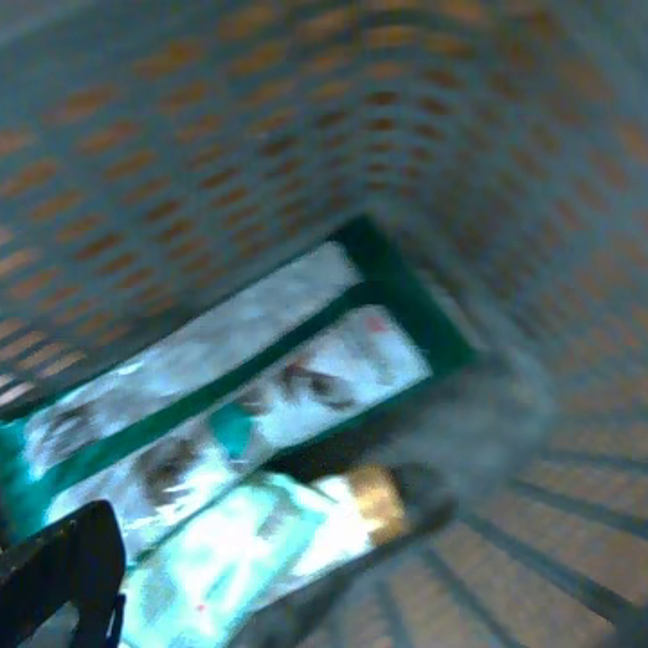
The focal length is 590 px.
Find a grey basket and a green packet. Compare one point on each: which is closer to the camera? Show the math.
Grey basket: at (96, 153), depth ≈ 24.4 cm
Green packet: at (162, 449), depth ≈ 35.1 cm
Comparison: 24.4 < 35.1
Answer: grey basket
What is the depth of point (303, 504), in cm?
33.9
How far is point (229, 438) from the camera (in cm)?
34.4
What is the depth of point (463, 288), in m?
0.43
